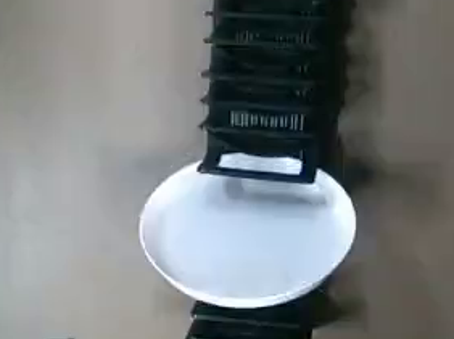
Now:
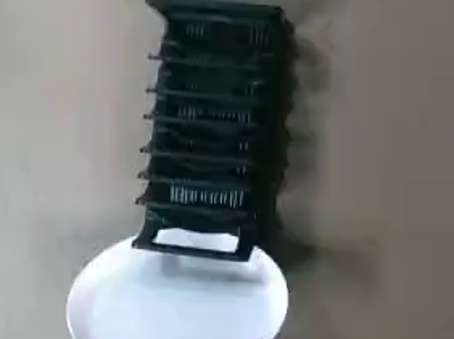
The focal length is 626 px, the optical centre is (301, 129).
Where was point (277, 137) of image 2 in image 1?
[337, 58]
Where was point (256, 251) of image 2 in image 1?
[320, 173]
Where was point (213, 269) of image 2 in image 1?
[278, 191]
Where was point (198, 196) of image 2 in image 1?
[259, 120]
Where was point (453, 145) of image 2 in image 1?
out of view
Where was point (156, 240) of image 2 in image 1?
[220, 164]
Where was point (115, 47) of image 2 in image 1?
out of view
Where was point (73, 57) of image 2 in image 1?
out of view
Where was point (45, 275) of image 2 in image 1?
[114, 201]
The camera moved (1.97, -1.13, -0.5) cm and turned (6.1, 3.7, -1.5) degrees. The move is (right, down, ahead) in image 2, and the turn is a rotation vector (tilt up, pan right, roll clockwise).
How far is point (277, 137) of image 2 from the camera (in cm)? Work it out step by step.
Match in image 1: (337, 58)
Lens distortion: small
Corrected for the turn = (337, 58) rotated by (-6.1, -3.7, 1.5) degrees = (297, 125)
Shift in x = 297 - 277 = 20 px
Pixels from centre = 297 - 301 = -4 px
Depth = (focal length * move right - pixels from centre * move ahead) / shift = (626 * 1.97 - (-4) * (-0.5)) / 20 = (1233.22 - 2) / 20 = 1231.22 / 20 = 61.6 cm
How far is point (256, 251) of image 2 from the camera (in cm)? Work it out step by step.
Match in image 1: (320, 173)
Lens distortion: small
Corrected for the turn = (320, 173) rotated by (-6.1, -3.7, 1.5) degrees = (277, 241)
Shift in x = 277 - 256 = 21 px
Pixels from centre = 277 - 301 = -24 px
Depth = (focal length * move right - pixels from centre * move ahead) / shift = (626 * 1.97 - (-24) * (-0.5)) / 21 = (1233.22 - 12) / 21 = 1221.22 / 21 = 58.2 cm
